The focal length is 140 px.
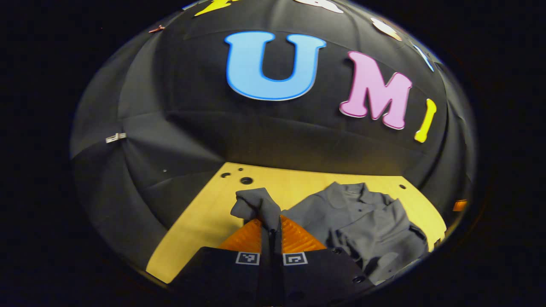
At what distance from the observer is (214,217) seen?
322mm

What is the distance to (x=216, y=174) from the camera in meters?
0.525

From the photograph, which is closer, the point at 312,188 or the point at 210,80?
the point at 210,80

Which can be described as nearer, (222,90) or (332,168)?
(222,90)

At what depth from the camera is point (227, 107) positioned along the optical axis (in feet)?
1.379

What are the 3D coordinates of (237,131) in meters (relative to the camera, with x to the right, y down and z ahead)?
(-0.133, -0.109, 0.495)

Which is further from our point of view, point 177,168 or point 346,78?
point 177,168

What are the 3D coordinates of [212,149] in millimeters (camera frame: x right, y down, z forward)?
(-259, -36, 540)

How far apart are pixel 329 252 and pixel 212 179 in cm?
51.0

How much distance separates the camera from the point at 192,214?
31.8cm

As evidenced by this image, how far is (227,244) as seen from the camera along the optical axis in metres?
0.076

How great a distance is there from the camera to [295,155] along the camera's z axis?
0.561 m

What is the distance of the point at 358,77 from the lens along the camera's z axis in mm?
327

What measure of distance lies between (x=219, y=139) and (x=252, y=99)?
21.9cm

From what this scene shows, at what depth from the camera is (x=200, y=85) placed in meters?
0.359

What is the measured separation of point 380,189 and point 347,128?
37.7 cm

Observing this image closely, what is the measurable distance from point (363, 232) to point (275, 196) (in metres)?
0.309

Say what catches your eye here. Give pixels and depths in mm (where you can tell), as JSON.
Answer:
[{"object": "grey sleeve", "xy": [256, 204]}, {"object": "yellow wooden table", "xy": [204, 221], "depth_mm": 303}]
